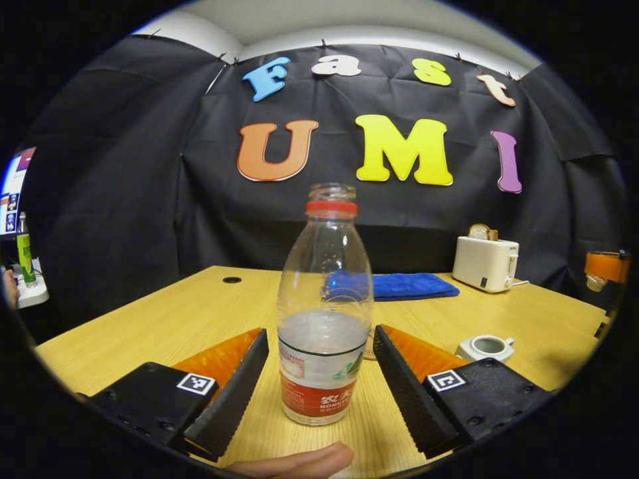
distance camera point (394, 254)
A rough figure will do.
Seen from the camera, point (394, 254) lies at a depth of 63cm.
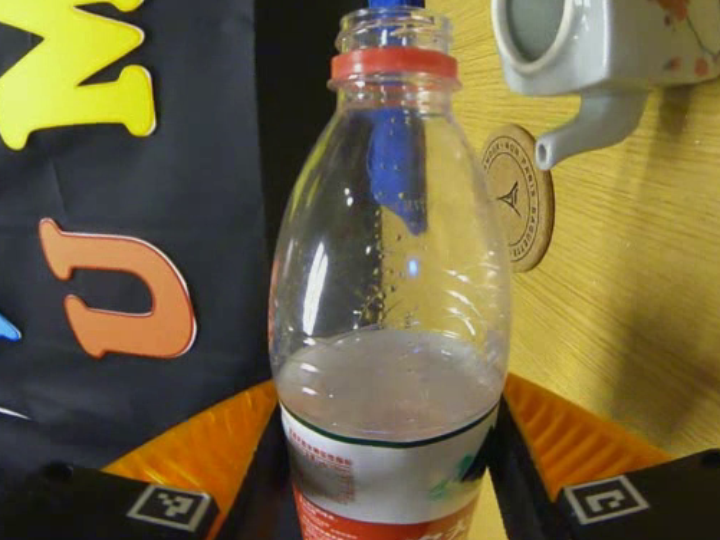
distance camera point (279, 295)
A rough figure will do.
Seen from the camera, point (279, 295) lies at a depth of 10cm.
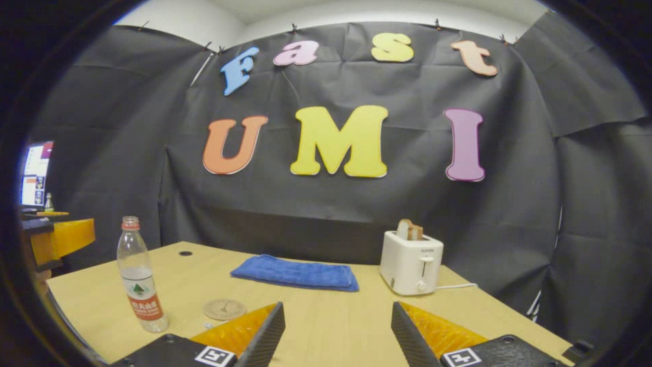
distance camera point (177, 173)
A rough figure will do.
Seen from the camera, point (177, 173) lies at a depth of 89cm.
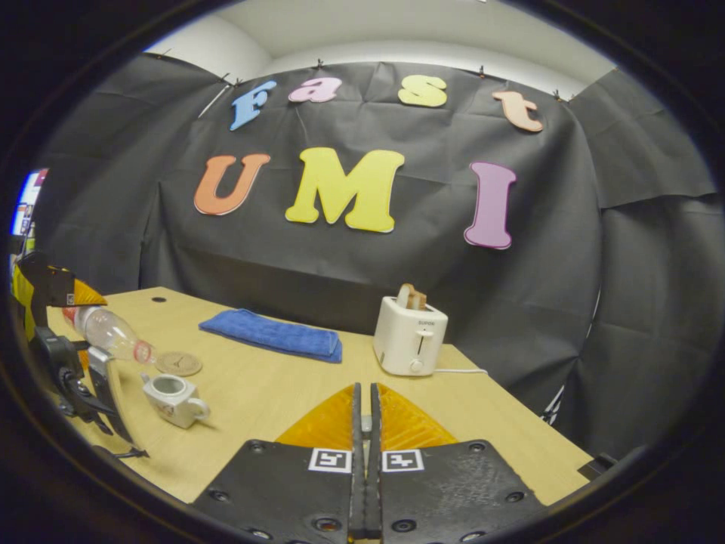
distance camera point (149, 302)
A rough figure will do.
Seen from the camera, point (149, 302) lies at a depth of 60cm.
